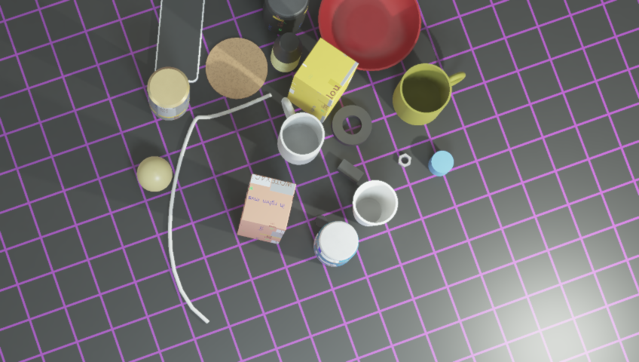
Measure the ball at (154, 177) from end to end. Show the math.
True span ≈ 5.5 cm
Opposite edges: (154, 156), (154, 191)
Span in pixels = 191 - 156 = 35 px
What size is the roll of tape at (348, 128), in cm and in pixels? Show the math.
True span ≈ 6.7 cm
Opposite edges: (337, 140), (366, 111)
Span in pixels = √((366 - 337)² + (140 - 111)²) = 41 px
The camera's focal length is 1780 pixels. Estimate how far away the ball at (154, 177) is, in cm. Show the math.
Depth = focal length · true span / span in pixels = 1780 · 5.5 / 35 = 279.7 cm
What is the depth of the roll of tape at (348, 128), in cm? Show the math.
Depth = focal length · true span / span in pixels = 1780 · 6.7 / 41 = 290.9 cm
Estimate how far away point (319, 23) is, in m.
2.904
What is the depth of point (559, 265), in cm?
292.2
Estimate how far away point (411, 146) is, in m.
2.930
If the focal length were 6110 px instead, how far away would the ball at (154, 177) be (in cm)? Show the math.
Depth = focal length · true span / span in pixels = 6110 · 5.5 / 35 = 960.1 cm
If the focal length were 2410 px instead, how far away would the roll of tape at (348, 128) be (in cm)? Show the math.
Depth = focal length · true span / span in pixels = 2410 · 6.7 / 41 = 393.8 cm
